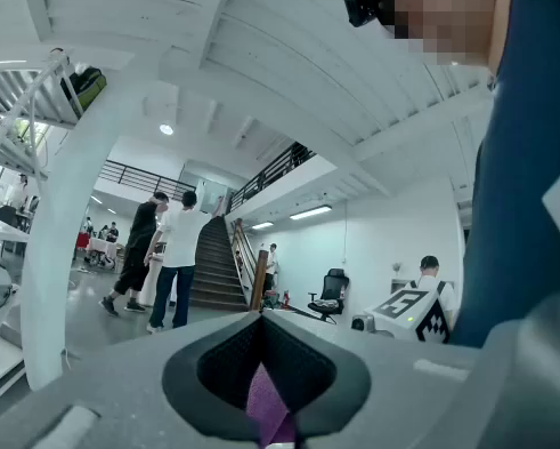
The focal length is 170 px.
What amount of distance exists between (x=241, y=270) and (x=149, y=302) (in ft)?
7.807

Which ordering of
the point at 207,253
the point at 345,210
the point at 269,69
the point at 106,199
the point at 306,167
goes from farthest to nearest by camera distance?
the point at 106,199, the point at 207,253, the point at 345,210, the point at 306,167, the point at 269,69

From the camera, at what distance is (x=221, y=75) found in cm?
123.7

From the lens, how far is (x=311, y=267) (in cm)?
386.0

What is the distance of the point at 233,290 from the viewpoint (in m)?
3.409

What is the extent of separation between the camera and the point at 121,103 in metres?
3.156

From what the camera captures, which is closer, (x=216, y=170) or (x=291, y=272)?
(x=291, y=272)

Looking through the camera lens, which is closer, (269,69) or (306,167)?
(269,69)

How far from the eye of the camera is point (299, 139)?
1808mm

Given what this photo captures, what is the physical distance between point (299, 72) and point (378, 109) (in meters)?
0.871

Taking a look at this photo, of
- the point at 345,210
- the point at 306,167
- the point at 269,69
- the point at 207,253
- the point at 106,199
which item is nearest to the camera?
the point at 269,69

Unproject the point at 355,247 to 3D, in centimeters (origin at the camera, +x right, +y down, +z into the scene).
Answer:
(140.6, 42.0, 309.9)

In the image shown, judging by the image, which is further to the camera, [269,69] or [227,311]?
[227,311]

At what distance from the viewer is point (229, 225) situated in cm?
578.4

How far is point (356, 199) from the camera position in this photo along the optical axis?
3.328m

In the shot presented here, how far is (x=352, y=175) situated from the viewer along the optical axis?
2.659m

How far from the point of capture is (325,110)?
64.26 inches

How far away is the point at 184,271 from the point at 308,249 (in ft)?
9.924

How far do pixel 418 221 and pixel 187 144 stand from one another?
7.302 meters

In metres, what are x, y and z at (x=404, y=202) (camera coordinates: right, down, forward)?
(2.020, -0.354, 2.508)

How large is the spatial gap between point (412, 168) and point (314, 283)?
2859mm

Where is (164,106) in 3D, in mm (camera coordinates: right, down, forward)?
(-3888, -4134, 4538)

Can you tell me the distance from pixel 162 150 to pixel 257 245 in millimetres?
5127
